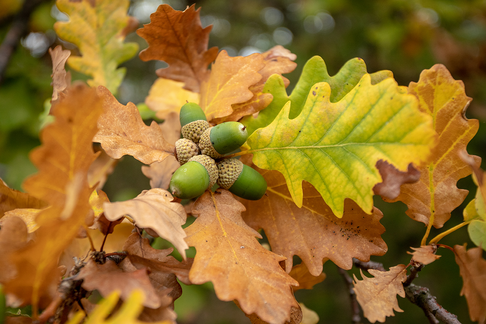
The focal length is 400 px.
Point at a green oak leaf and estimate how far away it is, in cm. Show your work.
Position in the image: (344, 140)
Edges: (254, 162), (430, 120)
Size in pixels = sqrt((430 - 254)**2 + (162 - 120)**2) = 181 px
Actual size ~ 8.2 cm
Depth = focal length * actual size / size in pixels = 400 * 8.2 / 181 = 18.1 cm
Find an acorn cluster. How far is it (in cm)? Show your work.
Position in the image: (206, 158)
Edges: (180, 111), (250, 199)
Size in pixels = sqrt((250 - 180)**2 + (199 - 111)**2) = 112 px
Actual size ~ 5.7 cm
Depth = focal length * actual size / size in pixels = 400 * 5.7 / 112 = 20.4 cm
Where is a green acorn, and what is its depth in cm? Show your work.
Position in the image: (241, 179)
Edges: (217, 165), (264, 193)
Size in pixels = sqrt((264 - 217)**2 + (193 - 165)**2) = 55 px
Actual size ~ 2.8 cm
Depth = focal length * actual size / size in pixels = 400 * 2.8 / 55 = 20.4 cm
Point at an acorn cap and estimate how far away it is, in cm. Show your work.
Position in the image: (208, 167)
Edges: (199, 155), (216, 180)
Size in pixels = sqrt((216 - 199)**2 + (180 - 155)**2) = 30 px
Actual size ~ 1.5 cm
Depth = focal length * actual size / size in pixels = 400 * 1.5 / 30 = 20.0 cm
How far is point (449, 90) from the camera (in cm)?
19.7
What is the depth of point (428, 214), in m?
0.206
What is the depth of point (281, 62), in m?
0.242
